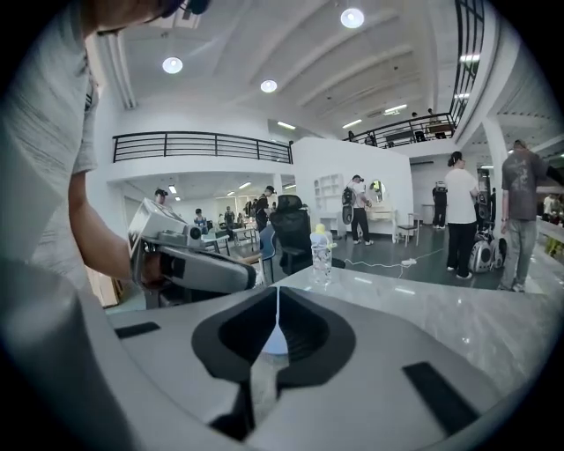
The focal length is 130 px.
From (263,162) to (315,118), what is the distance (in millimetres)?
4686

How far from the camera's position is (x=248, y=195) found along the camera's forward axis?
21.628 ft

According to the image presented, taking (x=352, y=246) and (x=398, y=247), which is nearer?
(x=398, y=247)

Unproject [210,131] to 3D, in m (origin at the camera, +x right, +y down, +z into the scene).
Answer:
(-2.324, -3.005, 3.617)

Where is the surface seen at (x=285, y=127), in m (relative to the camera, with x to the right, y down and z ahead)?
(0.238, -4.514, 5.544)

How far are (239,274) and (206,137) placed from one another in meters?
4.834

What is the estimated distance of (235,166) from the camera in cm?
396.2

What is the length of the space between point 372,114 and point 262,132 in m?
6.086

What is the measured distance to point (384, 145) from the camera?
150.36 inches

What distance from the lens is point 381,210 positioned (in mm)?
2877

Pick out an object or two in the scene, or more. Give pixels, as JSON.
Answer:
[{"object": "hall", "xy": [460, 212]}]

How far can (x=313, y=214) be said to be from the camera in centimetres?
456.5

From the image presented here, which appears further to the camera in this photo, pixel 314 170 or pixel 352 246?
pixel 314 170

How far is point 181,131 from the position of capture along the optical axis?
2.892 meters

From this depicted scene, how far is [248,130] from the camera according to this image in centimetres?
437.1

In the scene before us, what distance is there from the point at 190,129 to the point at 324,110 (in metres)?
6.435

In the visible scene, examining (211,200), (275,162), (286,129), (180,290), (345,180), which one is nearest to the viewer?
(180,290)

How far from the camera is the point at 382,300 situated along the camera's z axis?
334 mm
